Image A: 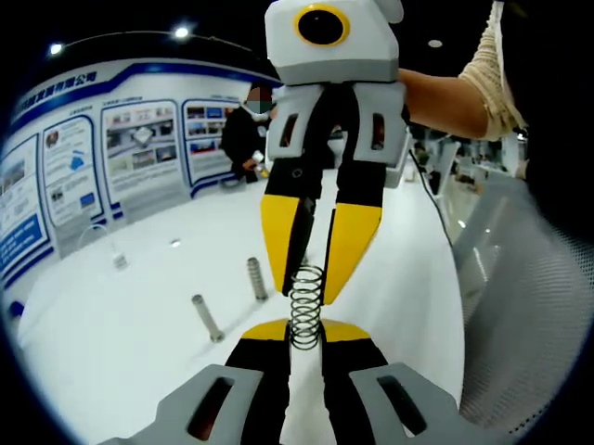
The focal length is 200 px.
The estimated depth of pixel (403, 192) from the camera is 72 cm.
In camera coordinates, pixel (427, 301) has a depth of 19 cm.
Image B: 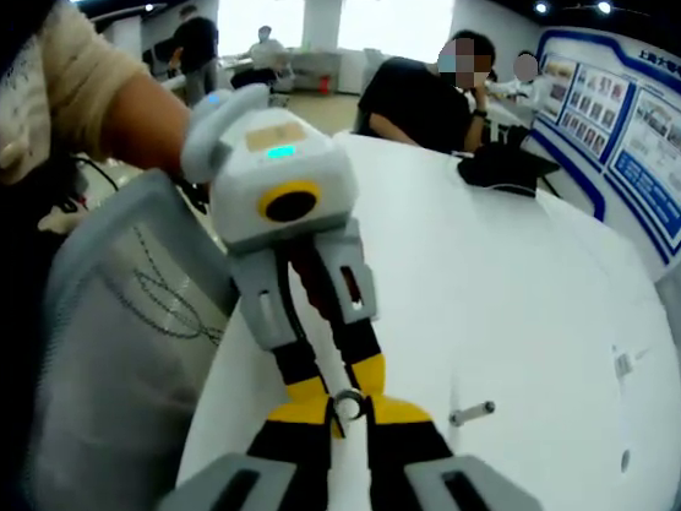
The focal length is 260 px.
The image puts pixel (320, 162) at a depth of 10 cm.
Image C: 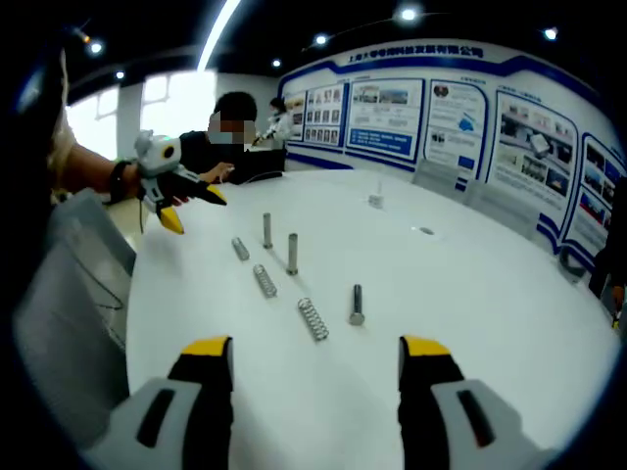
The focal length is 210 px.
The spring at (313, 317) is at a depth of 21 cm.
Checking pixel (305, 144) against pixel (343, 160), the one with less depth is pixel (343, 160).
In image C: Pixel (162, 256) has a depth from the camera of 28 cm.
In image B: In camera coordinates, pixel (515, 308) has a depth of 28 cm.
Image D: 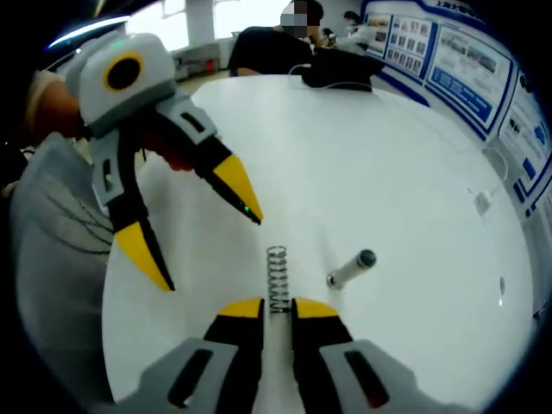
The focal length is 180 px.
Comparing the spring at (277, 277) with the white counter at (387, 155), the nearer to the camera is the spring.
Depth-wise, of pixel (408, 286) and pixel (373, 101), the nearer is pixel (408, 286).
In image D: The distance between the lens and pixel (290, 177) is 20 cm.
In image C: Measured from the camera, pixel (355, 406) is 13 cm away.
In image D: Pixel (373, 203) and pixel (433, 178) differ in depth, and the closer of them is pixel (373, 203).
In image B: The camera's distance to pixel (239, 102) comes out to 10 cm.
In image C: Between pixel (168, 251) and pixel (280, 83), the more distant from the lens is pixel (280, 83).
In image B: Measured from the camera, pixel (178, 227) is 20 cm away.
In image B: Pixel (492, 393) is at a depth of 20 cm.
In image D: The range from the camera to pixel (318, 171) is 21 cm.
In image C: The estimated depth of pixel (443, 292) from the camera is 26 cm.
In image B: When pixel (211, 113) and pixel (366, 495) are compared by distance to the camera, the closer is pixel (211, 113).
